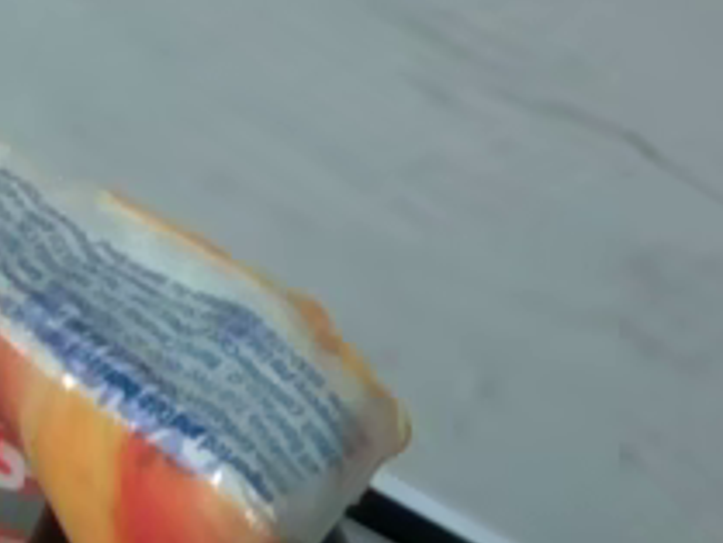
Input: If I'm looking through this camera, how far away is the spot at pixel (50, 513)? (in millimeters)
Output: approximately 88 mm
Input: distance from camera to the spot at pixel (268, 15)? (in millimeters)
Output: approximately 230 mm
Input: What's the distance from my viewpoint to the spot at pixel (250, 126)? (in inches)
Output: approximately 9.5 in
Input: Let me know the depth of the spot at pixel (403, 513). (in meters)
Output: approximately 0.191 m
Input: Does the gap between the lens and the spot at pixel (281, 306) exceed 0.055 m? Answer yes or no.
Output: yes
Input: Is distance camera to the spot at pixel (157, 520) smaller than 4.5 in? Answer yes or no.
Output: yes
